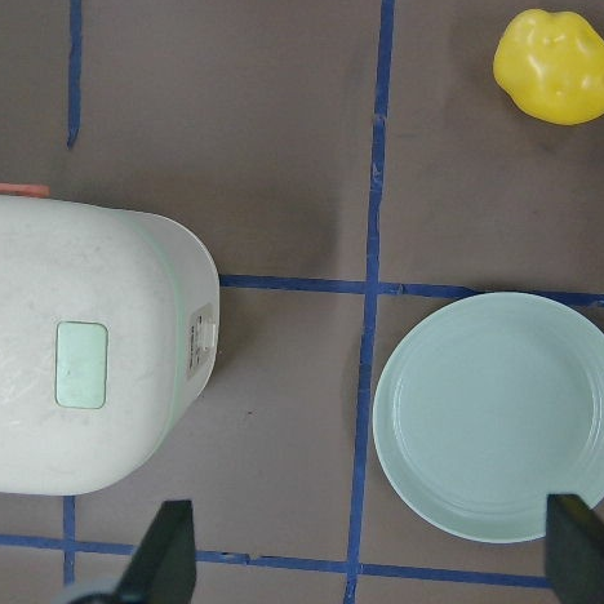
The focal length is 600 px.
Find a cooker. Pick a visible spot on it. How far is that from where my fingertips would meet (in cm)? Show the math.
Where the fingertips would meet: pixel (365, 510), depth: about 16.0 cm
Cooker: pixel (36, 309), depth: about 30.9 cm
Ahead = object depth - fingertip depth = 30.9 - 16.0 = 14.9 cm
Right of the fingertips: about -15.8 cm
Down from the fingertips: about -5.0 cm
Straight-line distance = sqrt(ahead^2 + right^2 + down^2) = sqrt(14.9^2 + (-15.8)^2 + (-5.0)^2) = 22.3 cm
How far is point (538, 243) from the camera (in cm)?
47.6
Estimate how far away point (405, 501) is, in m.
0.48
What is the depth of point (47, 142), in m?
0.49
